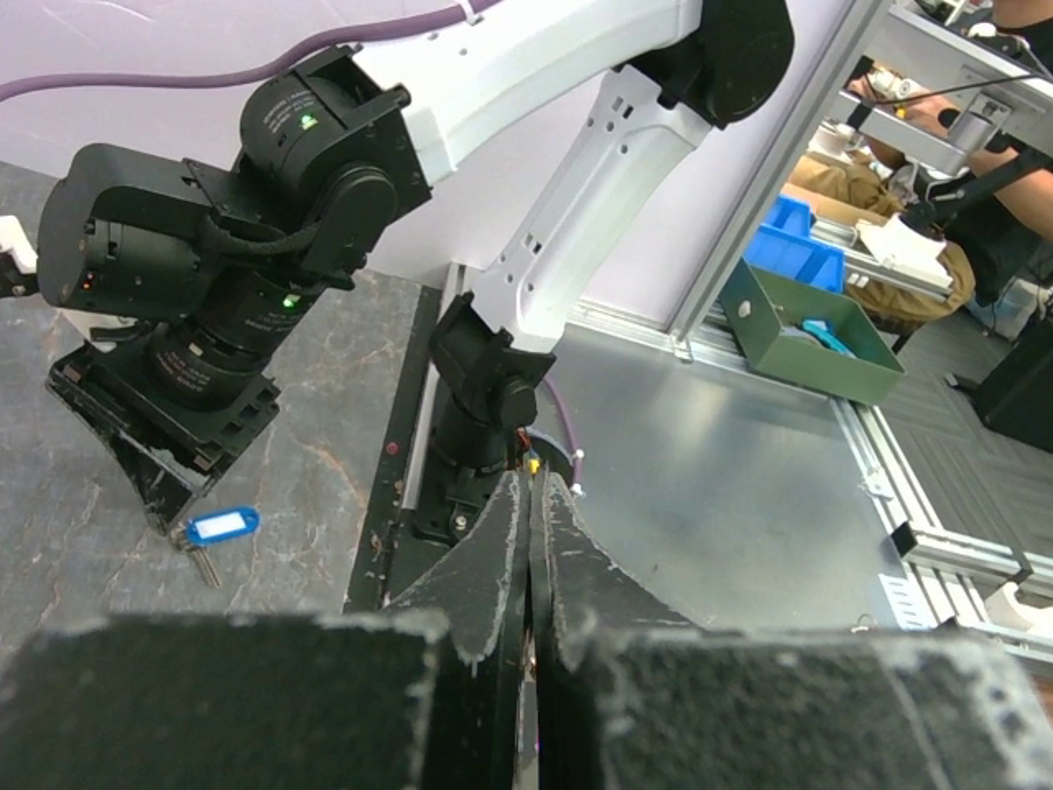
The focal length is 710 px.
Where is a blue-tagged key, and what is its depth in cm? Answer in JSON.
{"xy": [226, 525], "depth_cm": 49.3}
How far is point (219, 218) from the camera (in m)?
0.305
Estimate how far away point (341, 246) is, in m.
0.333
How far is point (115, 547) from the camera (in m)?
0.457
